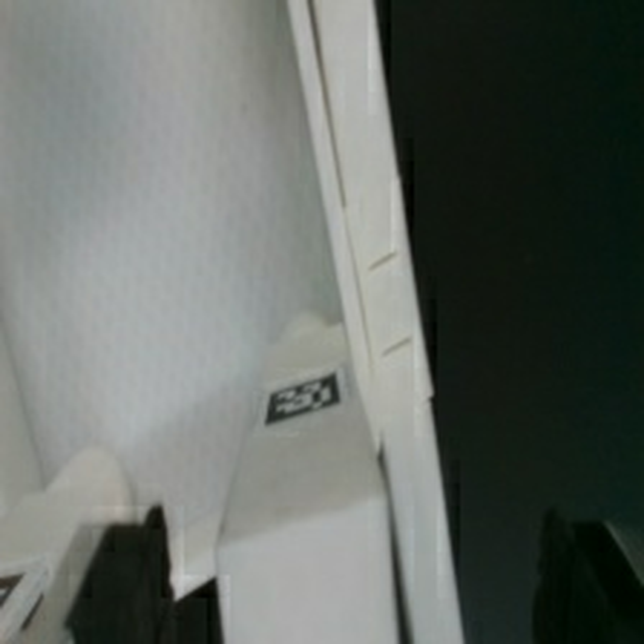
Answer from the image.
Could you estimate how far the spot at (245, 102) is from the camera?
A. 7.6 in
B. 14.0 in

A.

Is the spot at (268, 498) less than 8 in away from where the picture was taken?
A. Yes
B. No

A.

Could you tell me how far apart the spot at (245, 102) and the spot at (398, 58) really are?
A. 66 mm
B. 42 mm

A.

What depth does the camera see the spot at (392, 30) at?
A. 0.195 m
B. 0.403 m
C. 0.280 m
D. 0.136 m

A.

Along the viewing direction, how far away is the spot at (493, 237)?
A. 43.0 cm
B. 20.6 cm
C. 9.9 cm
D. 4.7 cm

B.

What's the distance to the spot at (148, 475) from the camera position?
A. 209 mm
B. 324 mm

A.

